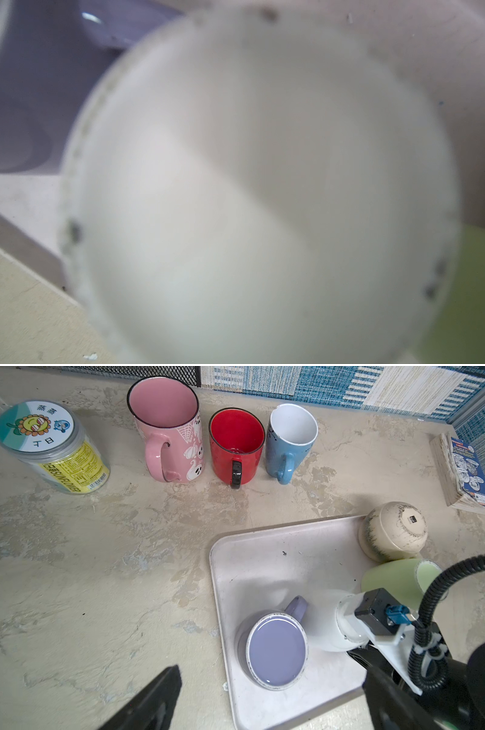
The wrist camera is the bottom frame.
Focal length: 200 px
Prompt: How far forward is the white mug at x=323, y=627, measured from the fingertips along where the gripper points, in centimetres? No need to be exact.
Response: 11

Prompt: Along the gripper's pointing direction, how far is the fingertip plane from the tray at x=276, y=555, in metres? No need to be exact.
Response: 0.25

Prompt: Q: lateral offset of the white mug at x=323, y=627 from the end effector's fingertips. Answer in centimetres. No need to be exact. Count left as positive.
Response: -6

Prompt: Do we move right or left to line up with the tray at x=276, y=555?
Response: right

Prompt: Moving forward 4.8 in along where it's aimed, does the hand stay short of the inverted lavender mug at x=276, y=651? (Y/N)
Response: N

